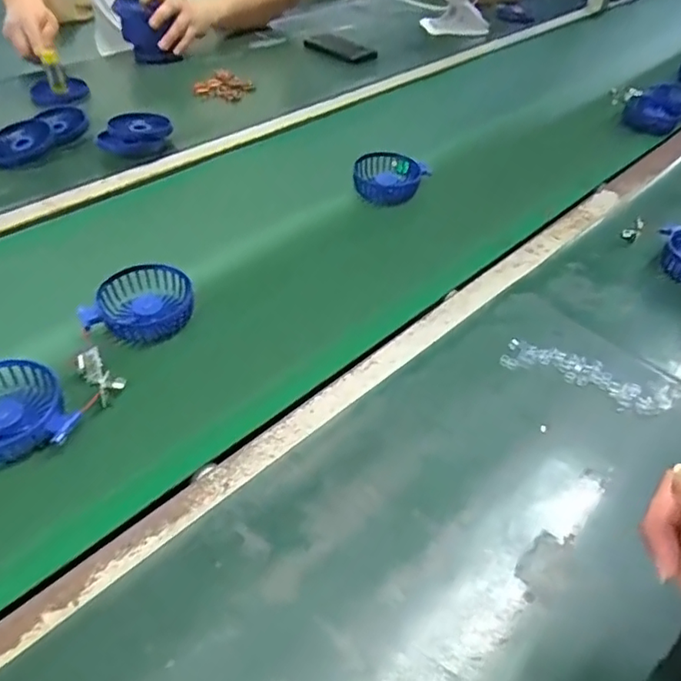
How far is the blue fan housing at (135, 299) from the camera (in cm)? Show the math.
Opposite edges: (78, 307), (193, 307)
Real span ≈ 11.2 cm
Apparent span = 193 − 78 = 115 px
Focal length ≈ 560 px
Distance = focal length × real span ÷ apparent span = 560 × 11.2 ÷ 115 = 54.5 cm
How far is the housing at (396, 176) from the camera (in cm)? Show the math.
Opposite edges: (352, 174), (430, 174)
Real span ≈ 10.4 cm
Apparent span = 430 − 352 = 78 px
Distance = focal length × real span ÷ apparent span = 560 × 10.4 ÷ 78 = 74.7 cm
